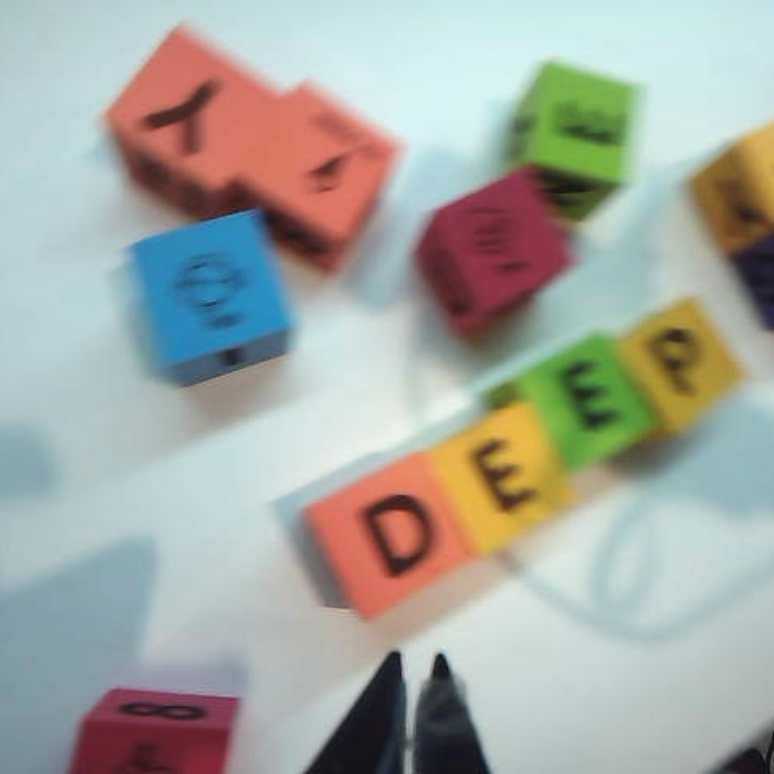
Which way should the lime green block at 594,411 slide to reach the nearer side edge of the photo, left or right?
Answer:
Right.
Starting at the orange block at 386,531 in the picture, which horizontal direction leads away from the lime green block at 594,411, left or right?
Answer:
Left.
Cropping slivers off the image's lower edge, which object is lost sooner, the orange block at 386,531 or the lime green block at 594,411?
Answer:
The orange block.
